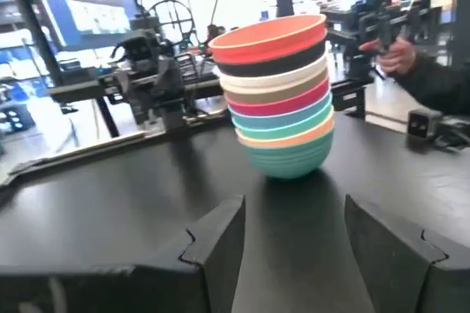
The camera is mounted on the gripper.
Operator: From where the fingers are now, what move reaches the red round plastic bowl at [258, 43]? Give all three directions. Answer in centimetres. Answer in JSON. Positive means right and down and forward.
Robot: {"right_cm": -2.5, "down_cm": -7.0, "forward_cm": 23.1}
